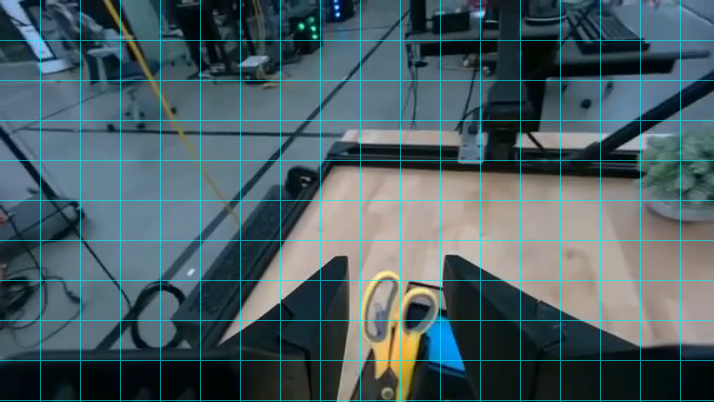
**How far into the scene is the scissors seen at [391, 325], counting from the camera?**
roughly 1.1 feet

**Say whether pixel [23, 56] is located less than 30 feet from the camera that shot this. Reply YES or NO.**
YES

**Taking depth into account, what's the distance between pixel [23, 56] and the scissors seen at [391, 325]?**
roughly 24.4 feet

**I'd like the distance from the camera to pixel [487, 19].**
roughly 3.4 feet

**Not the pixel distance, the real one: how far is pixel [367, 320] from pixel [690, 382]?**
roughly 1.1 feet

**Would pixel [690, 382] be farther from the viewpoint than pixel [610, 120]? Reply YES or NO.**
NO

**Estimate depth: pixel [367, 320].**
roughly 1.2 feet

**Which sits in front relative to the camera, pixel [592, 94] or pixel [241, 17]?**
pixel [592, 94]

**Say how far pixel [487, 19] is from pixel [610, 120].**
roughly 6.6 feet

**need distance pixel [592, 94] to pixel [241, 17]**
roughly 12.8 feet

